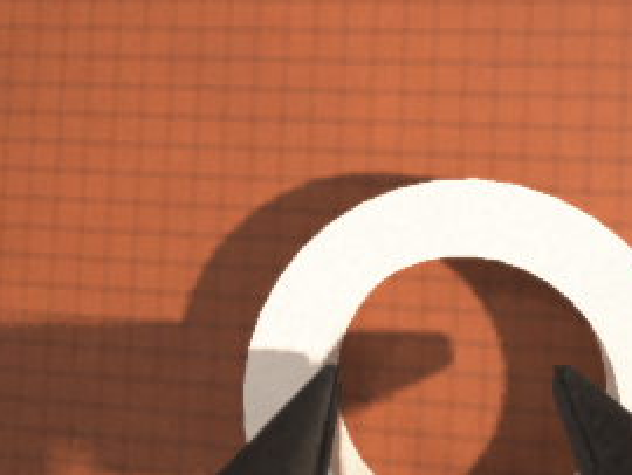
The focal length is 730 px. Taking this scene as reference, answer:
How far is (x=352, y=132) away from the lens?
21.0 centimetres

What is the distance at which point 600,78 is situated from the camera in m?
0.191

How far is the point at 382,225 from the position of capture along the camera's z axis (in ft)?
0.606

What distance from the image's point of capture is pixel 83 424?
0.236 metres

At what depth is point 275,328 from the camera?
193mm

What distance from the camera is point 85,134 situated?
0.231m

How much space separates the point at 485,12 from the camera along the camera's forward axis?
0.198m

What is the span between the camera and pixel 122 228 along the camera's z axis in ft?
0.752

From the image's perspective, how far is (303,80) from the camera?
21.2cm
